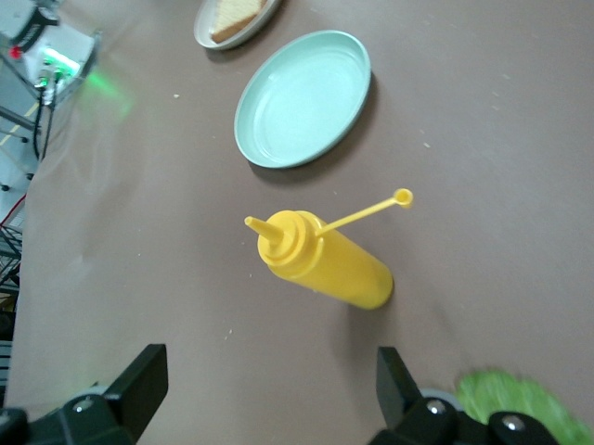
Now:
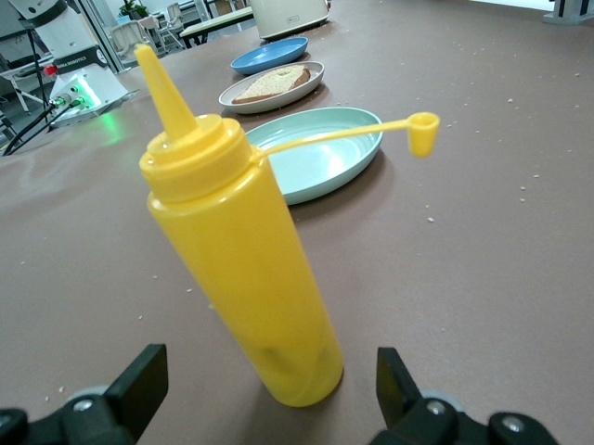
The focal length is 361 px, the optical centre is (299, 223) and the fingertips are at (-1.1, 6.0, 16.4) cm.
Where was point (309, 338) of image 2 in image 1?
[372, 283]
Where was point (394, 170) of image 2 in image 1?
[388, 93]
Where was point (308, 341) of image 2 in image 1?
[371, 284]
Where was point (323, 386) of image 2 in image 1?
[385, 295]
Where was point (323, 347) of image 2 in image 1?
[379, 280]
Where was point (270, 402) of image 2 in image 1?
[357, 311]
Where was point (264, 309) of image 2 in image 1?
[347, 286]
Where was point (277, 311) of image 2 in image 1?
[354, 283]
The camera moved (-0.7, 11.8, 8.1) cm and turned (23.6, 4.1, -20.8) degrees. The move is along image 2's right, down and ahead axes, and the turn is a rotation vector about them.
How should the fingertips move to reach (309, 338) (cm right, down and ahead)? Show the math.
Match in image 1: (372, 283)
Lens distortion: small
Corrected for the turn = (372, 283) rotated by (-23.6, -4.1, 20.8) degrees = (296, 476)
Disparity in y = 476 - 338 = 138 px
Pixels from centre = 476 - 223 = 253 px
Depth = (focal length * move down - pixels from centre * move ahead) / disparity = (361 * 11.8 - 253 * 8.1) / 138 = (4259.8 - 2049.3) / 138 = 2210.5 / 138 = 16.0 cm
Right of the camera = (x - centre x) * depth / focal length = (309 - 299) * 16.0 / 361 = 0.4 cm
Down from the camera = (y - centre y) * depth / focal length = (338 - 223) * 16.0 / 361 = 5.1 cm
From the fingertips = (right, down, depth) - fingertips = (0.4, 5.1, 16.0) - (-1.1, 6.0, 16.4) = (1.5, -0.9, -0.4) cm
Between the fingers? yes
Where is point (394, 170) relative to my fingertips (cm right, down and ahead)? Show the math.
Match in image 1: (388, 93)
Lens distortion: small
Corrected for the turn = (388, 93) rotated by (-23.6, -4.1, 20.8) degrees = (370, 277)
Disparity in y = 277 - 170 = 107 px
Pixels from centre = 277 - 223 = 54 px
Depth = (focal length * move down - pixels from centre * move ahead) / disparity = (361 * 11.8 - 54 * 8.1) / 107 = (4259.8 - 437.4) / 107 = 3822.4 / 107 = 35.7 cm
Right of the camera ~ 9.5 cm
Down from the camera ~ -5.4 cm
From the fingertips = (right, down, depth) - fingertips = (9.5, -5.4, 35.7) - (-1.1, 6.0, 16.4) = (10.6, -11.4, 19.3) cm
Between the fingers? no
